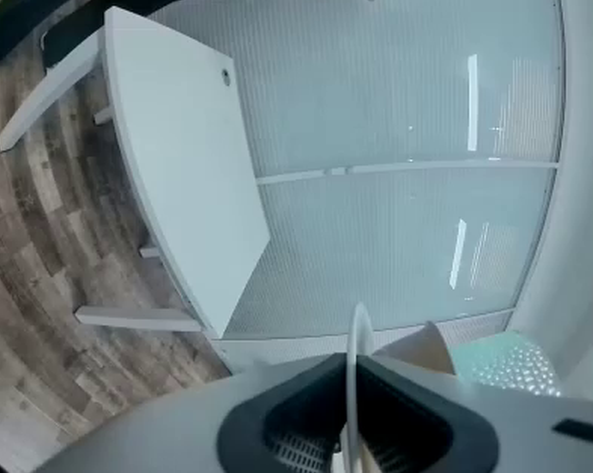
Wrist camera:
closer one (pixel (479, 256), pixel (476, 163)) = Pixel (476, 163).
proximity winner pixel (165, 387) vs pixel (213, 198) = Pixel (213, 198).
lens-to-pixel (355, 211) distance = 108 cm.
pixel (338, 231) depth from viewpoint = 113 cm.
